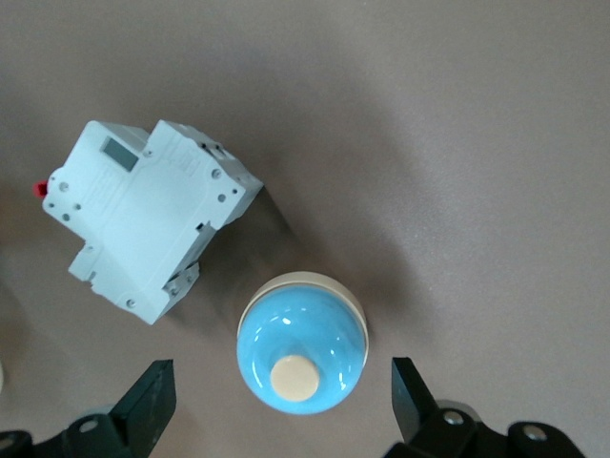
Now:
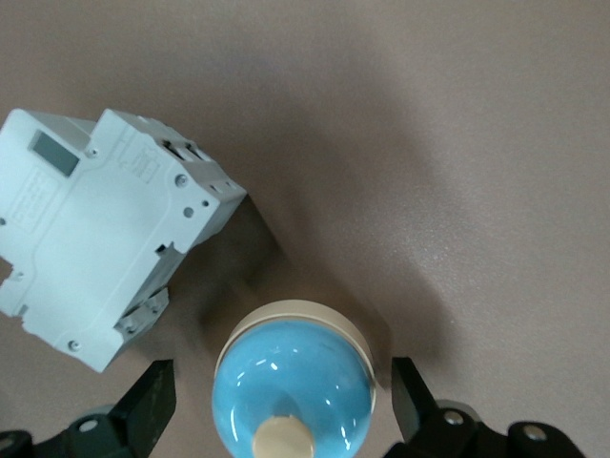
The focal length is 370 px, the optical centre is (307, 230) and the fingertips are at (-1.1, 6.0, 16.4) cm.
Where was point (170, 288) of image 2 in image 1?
[200, 263]
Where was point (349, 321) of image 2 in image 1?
[346, 288]
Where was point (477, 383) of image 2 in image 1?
[451, 339]
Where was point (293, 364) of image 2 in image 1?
[301, 319]
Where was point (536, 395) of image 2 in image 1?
[499, 348]
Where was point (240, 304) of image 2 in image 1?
[258, 276]
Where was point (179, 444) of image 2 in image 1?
[206, 392]
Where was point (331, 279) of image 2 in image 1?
[331, 254]
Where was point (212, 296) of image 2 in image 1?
[234, 270]
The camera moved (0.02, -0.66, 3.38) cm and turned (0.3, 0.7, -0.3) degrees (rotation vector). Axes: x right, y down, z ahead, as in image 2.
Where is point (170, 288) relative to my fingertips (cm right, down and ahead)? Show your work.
Same point in image 1: (200, 263)
Lens distortion: small
With the camera's turn undone = (200, 263) rotated by (-0.3, -0.7, 0.3) degrees = (195, 265)
Parallax in x = 195 − 170 = 25 px
Pixels from centre = 195 − 307 = -112 px
Depth = (focal length × move right − pixels from centre × move ahead) / parallax = (370 × 0.02 − (-112) × 3.38) / 25 = (7.4 − (-378.56)) / 25 = 385.96 / 25 = 15.4 cm
Right of the camera = (x − centre x) × depth / focal length = (170 − 307) × 15.4 / 370 = -5.7 cm
Down from the camera = (y − centre y) × depth / focal length = (288 − 230) × 15.4 / 370 = 2.4 cm
From the fingertips = (right, down, depth) − fingertips = (-5.7, 2.4, 15.4) − (-1.1, 6.0, 16.4) = (-4.6, -3.6, -1.0) cm
Between the fingers? no
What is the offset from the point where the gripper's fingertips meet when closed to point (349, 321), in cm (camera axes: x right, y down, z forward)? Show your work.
Same point in image 1: (346, 288)
Lens distortion: small
With the camera's turn undone = (346, 288) rotated by (-0.3, -0.7, 0.3) degrees = (341, 290)
Parallax in y = 290 − 321 = -31 px
Pixels from centre = 290 − 230 = 60 px
Depth = (focal length × move down − pixels from centre × move ahead) / parallax = (370 × (-0.66) − 60 × 3.38) / (-31) = (-244.2 − 202.8) / (-31) = -447 / (-31) = 14.4 cm
Right of the camera = (x − centre x) × depth / focal length = (349 − 307) × 14.4 / 370 = 1.6 cm
Down from the camera = (y − centre y) × depth / focal length = (321 − 230) × 14.4 / 370 = 3.5 cm
From the fingertips = (right, down, depth) − fingertips = (1.6, 3.5, 14.4) − (-1.1, 6.0, 16.4) = (2.7, -2.5, -2.0) cm
Between the fingers? no
